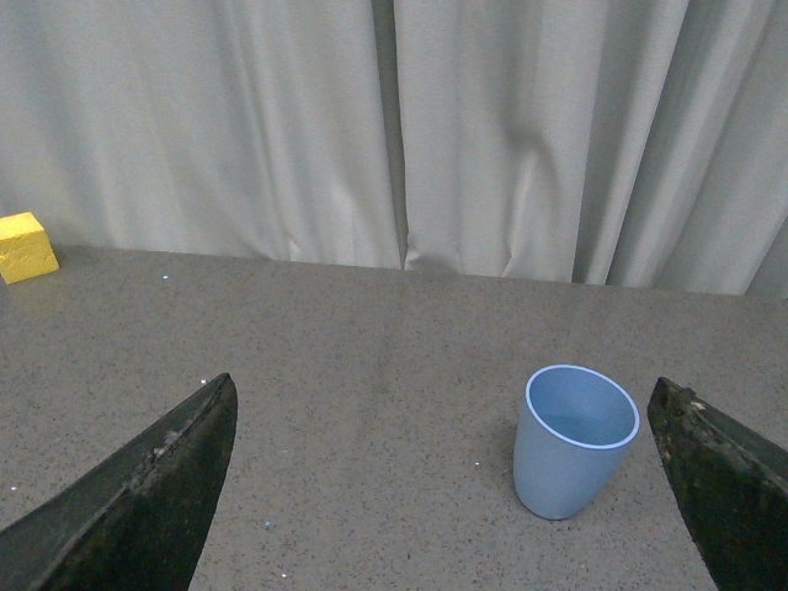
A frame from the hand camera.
Could you tell me how long the blue cup is in the real world?
Answer:
117mm.
Please report the distance between the lens and the yellow block.
Answer:
601mm.
Any idea how far the blue cup at (573, 445) is from the yellow block at (25, 246)?
Answer:
658mm.
Checking: how far is the blue cup from my camera right now?
Answer:
313mm.
Estimate the blue cup's real width, not how big it looks in the image.
Answer:
73mm.
